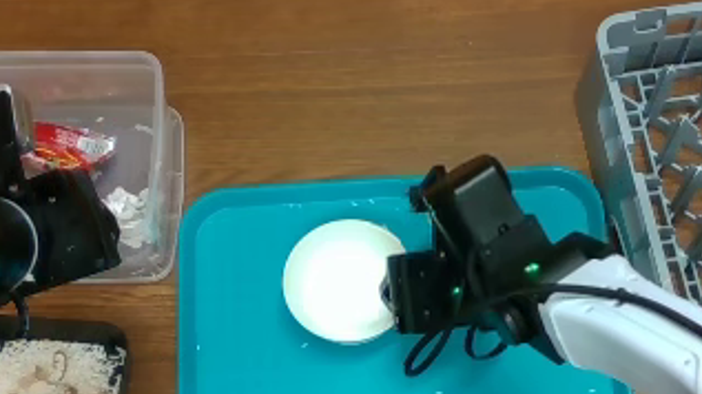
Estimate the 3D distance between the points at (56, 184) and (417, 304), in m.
0.308
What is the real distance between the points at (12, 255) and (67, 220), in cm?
5.4
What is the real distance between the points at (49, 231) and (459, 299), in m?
0.314
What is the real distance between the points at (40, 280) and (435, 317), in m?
0.320
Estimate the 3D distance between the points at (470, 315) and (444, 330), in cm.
4.3
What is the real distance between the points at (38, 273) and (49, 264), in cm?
0.9
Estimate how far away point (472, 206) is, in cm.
70.7
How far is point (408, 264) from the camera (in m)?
0.818
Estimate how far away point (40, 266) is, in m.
0.624
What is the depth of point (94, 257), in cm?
62.8
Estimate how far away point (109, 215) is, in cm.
70.8
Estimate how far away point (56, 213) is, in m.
0.629
